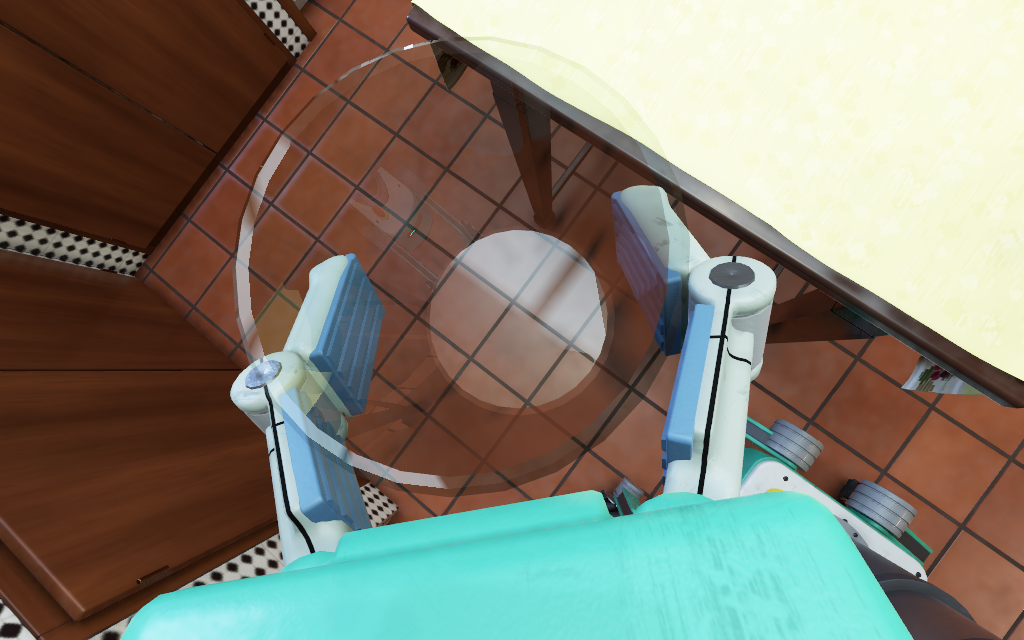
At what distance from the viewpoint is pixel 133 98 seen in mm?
1133

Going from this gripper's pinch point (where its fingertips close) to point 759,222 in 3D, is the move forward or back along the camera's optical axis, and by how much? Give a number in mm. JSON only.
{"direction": "forward", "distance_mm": 360}

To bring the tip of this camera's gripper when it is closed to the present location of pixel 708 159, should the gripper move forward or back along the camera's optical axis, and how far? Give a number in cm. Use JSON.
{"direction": "forward", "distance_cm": 37.3}

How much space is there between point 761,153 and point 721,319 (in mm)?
508

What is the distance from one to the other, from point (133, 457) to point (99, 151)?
84.4 cm

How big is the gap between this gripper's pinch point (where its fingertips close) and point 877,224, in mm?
520

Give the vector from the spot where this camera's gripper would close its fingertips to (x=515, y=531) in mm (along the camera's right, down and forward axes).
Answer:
(6, 36, -78)

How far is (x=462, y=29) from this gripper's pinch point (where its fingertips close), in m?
0.55

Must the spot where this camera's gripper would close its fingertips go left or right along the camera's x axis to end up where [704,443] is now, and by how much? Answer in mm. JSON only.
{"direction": "right", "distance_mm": 32}

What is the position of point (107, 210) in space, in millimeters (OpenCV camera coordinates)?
(-1103, -299, 1244)

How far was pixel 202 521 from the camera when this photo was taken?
75.7cm

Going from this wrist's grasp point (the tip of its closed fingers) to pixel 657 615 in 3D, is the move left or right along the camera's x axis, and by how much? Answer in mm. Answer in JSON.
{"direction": "right", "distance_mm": 17}

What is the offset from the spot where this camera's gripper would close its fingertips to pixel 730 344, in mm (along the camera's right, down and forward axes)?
(43, 18, -47)

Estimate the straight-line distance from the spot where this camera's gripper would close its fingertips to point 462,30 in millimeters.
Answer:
547

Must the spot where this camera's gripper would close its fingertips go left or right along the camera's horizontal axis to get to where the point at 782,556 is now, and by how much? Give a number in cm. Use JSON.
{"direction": "right", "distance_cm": 2.7}

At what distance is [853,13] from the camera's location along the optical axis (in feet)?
1.63

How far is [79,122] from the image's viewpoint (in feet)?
3.52

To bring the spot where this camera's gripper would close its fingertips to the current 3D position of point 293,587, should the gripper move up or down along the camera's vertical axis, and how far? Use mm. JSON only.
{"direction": "down", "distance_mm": 40}

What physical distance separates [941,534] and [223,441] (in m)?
1.67

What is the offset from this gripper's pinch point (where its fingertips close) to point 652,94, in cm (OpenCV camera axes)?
(16.4, -24.1, 38.9)
